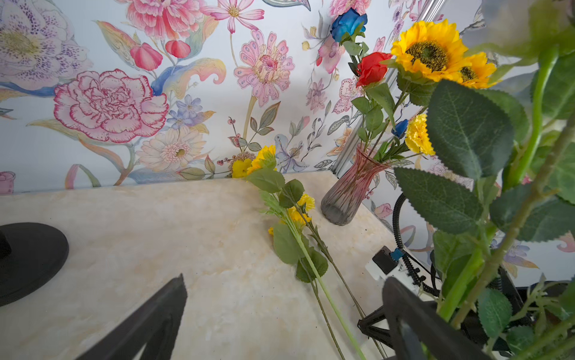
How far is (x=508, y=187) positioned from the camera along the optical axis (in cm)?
13.3

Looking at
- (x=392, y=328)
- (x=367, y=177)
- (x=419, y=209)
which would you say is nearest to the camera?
(x=392, y=328)

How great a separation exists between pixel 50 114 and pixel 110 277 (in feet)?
0.85

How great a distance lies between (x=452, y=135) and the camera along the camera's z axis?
5.47 inches

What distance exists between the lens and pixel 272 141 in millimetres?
611

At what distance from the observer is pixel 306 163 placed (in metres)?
0.78

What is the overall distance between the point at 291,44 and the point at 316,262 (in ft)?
1.51

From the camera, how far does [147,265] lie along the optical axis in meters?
0.33

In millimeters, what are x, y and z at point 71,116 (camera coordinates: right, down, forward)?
(-353, -91, 332)

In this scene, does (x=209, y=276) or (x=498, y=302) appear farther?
(x=209, y=276)

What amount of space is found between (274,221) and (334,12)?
492 mm

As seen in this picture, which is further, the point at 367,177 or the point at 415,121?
the point at 367,177

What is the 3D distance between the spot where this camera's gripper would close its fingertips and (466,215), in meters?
0.13

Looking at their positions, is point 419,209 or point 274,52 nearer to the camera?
point 419,209

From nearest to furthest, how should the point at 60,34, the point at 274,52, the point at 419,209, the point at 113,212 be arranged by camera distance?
the point at 419,209, the point at 60,34, the point at 113,212, the point at 274,52

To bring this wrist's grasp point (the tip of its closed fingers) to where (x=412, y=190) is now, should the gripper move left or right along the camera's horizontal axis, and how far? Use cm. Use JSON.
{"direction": "right", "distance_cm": 9.3}

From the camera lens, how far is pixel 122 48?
1.042ft

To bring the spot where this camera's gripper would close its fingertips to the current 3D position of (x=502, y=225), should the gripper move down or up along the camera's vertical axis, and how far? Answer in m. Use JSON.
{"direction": "up", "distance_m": 0.021}

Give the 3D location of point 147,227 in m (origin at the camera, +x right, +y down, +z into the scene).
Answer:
(-0.256, 0.091, 0.376)

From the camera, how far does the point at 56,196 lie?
0.35 metres

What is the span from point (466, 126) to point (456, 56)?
188 mm

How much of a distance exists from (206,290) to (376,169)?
0.44 metres

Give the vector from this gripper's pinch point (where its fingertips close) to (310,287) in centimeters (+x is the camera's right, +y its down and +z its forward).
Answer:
(5.3, 16.4, 31.8)

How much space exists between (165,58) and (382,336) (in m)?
0.58

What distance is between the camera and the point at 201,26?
1.166ft

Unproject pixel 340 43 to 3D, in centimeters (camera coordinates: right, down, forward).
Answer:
(13.1, -28.7, 46.9)

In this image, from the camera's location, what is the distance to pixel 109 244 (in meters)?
0.33
